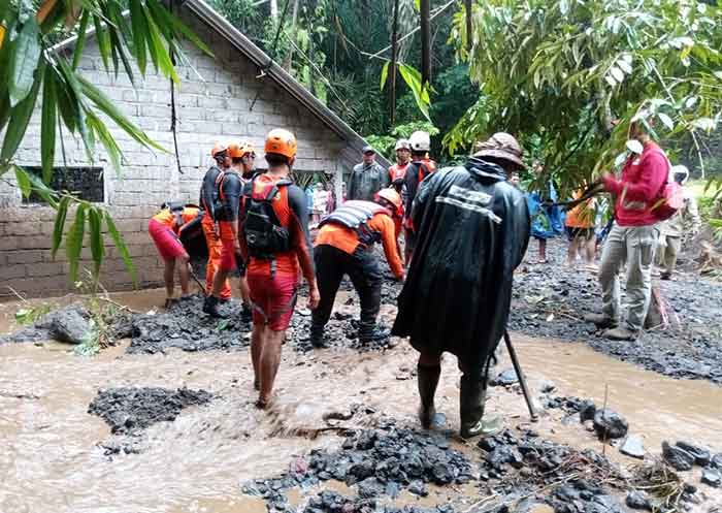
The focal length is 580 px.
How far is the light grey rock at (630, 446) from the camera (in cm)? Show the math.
Endpoints: (618, 449), (645, 449)
Actual size ≈ 15.1 cm
Size in the image = 645 - 618 = 27 px
Distance from the camera = focal length * actual size / size in the image = 580 * 15.1 / 27 = 324.4 cm
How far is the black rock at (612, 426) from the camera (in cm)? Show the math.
Endpoints: (593, 424), (628, 424)
Actual size ≈ 21.4 cm
Size in the image = 628 - 593 = 35 px
Distance from the camera = focal length * actual size / size in the image = 580 * 21.4 / 35 = 354.6 cm
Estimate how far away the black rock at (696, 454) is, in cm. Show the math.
Endpoints: (675, 445), (710, 460)
Actual size ≈ 21.4 cm
Size in the image = sqrt((710 - 675)^2 + (460 - 445)^2) = 38 px
Distance from the camera = focal length * actual size / size in the image = 580 * 21.4 / 38 = 326.6 cm
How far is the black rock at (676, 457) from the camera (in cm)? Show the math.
Endpoints: (661, 443), (693, 465)
Actual size ≈ 21.1 cm
Size in the image = sqrt((693 - 661)^2 + (465 - 443)^2) = 39 px
Distance from the camera = focal length * actual size / size in the image = 580 * 21.1 / 39 = 313.8 cm
